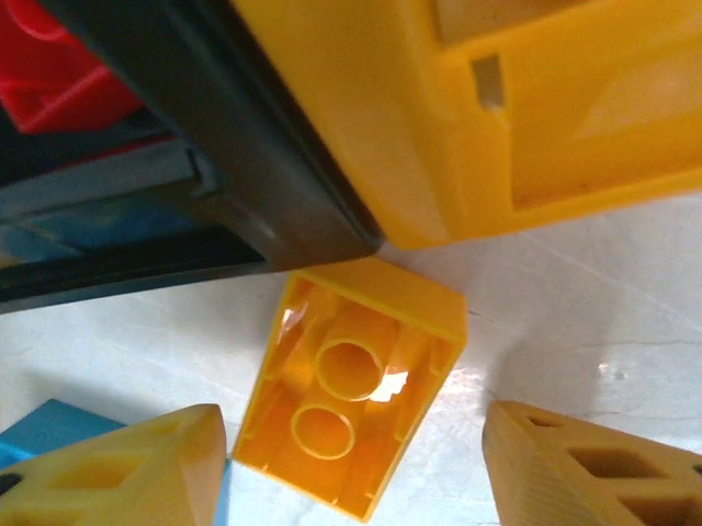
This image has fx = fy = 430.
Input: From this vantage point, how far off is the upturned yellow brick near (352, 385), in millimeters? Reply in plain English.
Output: 81 mm.
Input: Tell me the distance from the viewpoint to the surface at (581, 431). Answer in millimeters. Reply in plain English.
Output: Looks like 74 mm.
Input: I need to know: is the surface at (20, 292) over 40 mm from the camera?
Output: Yes.
